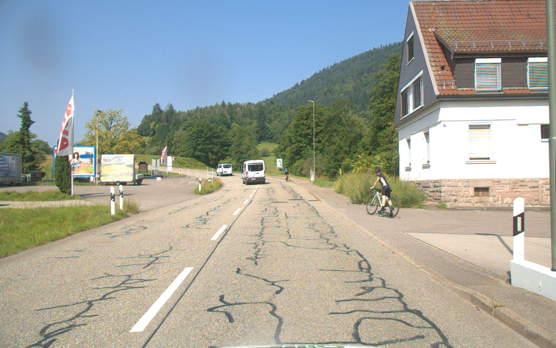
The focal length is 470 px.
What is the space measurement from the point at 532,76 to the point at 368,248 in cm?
1648

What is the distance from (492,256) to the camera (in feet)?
27.7

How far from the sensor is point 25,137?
50333 mm

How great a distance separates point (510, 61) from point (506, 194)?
19.0ft

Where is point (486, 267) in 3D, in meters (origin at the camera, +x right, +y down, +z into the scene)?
(3.19, 1.43, 7.31)

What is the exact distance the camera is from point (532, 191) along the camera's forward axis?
21.3 metres

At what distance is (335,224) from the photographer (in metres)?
13.1

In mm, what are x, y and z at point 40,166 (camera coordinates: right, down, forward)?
(-26342, -547, 50810)

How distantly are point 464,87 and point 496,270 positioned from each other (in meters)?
16.0

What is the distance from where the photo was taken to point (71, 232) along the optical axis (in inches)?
488

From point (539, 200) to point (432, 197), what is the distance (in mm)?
4648

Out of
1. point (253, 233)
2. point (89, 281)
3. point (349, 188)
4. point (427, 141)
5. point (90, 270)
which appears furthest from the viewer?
point (349, 188)

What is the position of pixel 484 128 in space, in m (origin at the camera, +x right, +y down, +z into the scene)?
(9.39, -1.90, 21.69)

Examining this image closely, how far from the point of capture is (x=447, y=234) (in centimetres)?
1137

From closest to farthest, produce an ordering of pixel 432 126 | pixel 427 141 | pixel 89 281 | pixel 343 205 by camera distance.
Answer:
pixel 89 281 < pixel 343 205 < pixel 432 126 < pixel 427 141

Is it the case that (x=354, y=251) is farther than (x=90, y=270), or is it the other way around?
(x=354, y=251)

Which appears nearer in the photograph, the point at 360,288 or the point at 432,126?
the point at 360,288

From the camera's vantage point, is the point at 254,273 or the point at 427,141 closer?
the point at 254,273

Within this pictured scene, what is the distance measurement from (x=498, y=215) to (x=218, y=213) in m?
10.3

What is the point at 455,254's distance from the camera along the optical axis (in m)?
8.49

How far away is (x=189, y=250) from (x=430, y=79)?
55.7 feet

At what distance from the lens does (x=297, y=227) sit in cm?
1248

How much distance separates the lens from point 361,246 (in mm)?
9459
